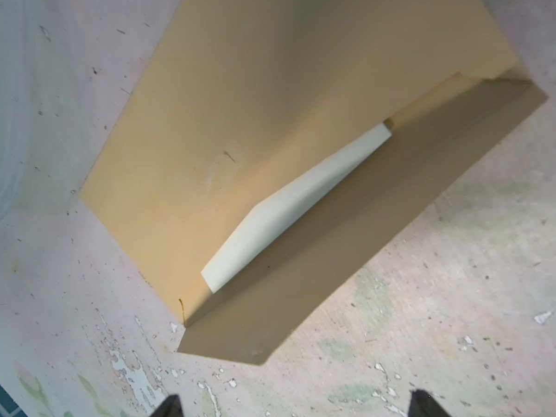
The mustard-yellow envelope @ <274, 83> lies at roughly 13 centimetres from the camera.
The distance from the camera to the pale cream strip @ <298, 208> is 15 centimetres.
